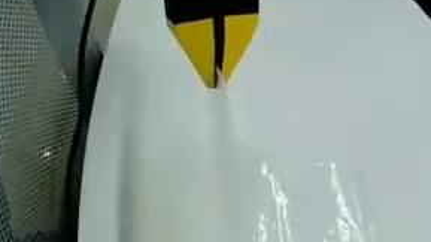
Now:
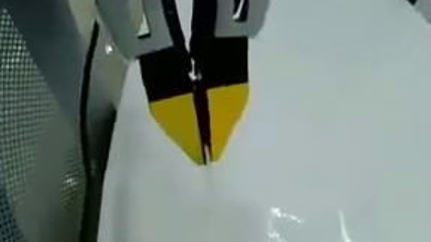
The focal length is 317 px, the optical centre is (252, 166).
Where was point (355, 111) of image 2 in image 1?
[338, 69]
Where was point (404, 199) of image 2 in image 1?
[386, 153]
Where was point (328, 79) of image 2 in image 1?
[312, 40]
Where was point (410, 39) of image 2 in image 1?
[395, 11]
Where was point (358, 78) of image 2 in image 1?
[340, 40]
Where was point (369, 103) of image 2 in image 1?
[351, 64]
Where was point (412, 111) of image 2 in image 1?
[392, 74]
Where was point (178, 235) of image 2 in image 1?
[169, 174]
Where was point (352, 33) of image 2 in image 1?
[335, 0]
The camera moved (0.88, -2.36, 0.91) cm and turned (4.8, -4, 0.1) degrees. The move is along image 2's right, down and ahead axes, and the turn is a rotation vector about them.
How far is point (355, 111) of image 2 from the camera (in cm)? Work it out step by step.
Same point in image 1: (338, 69)
Lens distortion: too large to triangulate
Depth ≈ 38.4 cm
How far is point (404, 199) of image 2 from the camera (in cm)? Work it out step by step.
Same point in image 1: (386, 153)
Lens distortion: too large to triangulate
Depth ≈ 33.0 cm
